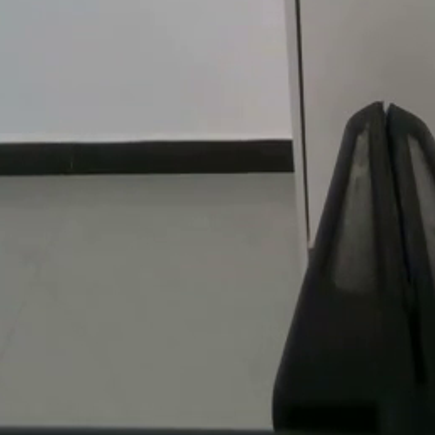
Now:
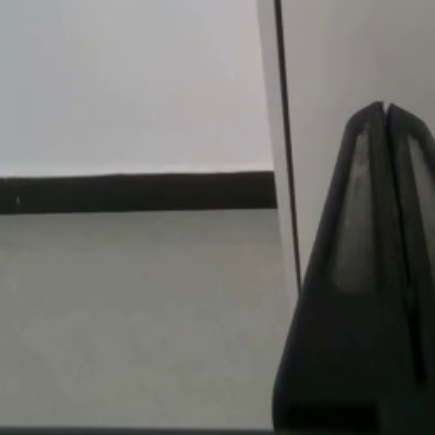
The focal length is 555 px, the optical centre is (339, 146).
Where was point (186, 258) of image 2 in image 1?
[213, 209]
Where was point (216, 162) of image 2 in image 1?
[239, 131]
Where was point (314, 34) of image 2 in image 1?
[324, 19]
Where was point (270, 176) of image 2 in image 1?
[289, 143]
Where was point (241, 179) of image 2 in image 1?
[264, 146]
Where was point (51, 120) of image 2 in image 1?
[106, 94]
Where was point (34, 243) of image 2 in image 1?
[88, 197]
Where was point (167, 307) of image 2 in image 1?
[199, 247]
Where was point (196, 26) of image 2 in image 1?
[227, 17]
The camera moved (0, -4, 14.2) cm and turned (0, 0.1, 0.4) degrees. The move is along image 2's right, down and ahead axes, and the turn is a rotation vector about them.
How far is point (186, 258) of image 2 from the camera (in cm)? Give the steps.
In image 1: (213, 209)
Lens distortion: small
With the camera's turn undone = (213, 209) rotated by (0, -0.1, -0.4) degrees = (212, 210)
Disparity in y = 210 - 258 = -48 px
Pixels from centre = 210 - 146 = 64 px
Depth = (focal length * move down - pixels from centre * move ahead) / disparity = (555 * (-4) - 64 * 14.2) / (-48) = (-2220 - 908.8) / (-48) = -3128.8 / (-48) = 65.2 cm
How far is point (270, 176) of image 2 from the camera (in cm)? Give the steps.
In image 1: (289, 143)
Lens distortion: small
With the camera's turn undone = (289, 143) rotated by (0, -0.1, -0.4) degrees = (288, 143)
Disparity in y = 143 - 176 = -33 px
Pixels from centre = 143 - 146 = -3 px
Depth = (focal length * move down - pixels from centre * move ahead) / disparity = (555 * (-4) - (-3) * 14.2) / (-33) = (-2220 - (-42.6)) / (-33) = -2177.4 / (-33) = 66.0 cm
